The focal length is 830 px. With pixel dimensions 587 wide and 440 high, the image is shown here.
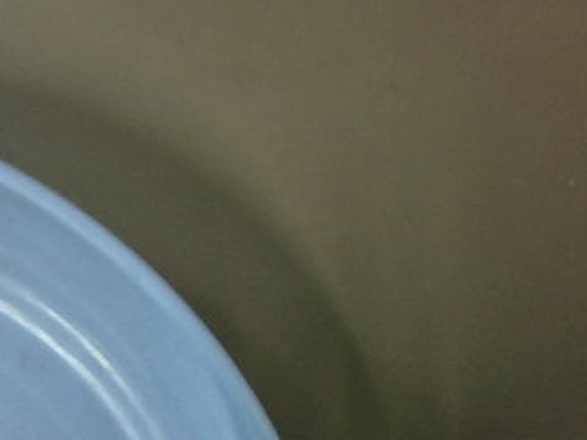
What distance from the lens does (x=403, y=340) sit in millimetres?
154

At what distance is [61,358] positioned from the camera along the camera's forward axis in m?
0.146

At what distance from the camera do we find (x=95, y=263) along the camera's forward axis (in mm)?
134

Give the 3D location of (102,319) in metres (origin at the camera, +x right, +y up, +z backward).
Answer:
(-0.033, -0.017, -0.141)

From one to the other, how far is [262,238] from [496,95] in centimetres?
4.8

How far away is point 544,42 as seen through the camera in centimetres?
14.8

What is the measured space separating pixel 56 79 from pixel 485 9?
0.075 m

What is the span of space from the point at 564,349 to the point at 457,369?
20 mm

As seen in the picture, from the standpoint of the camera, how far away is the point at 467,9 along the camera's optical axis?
147 millimetres

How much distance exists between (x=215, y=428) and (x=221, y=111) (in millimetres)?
56

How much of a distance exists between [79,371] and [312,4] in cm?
7.6

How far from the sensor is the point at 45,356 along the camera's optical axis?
0.146 meters

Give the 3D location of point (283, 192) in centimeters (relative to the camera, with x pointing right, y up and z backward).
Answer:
(-0.2, 0.5, -15.0)

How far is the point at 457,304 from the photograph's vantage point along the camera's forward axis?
154 millimetres

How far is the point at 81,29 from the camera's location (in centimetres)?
14.5

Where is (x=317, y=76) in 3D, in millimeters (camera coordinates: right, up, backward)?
(4, 25, -148)

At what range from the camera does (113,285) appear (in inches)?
5.34
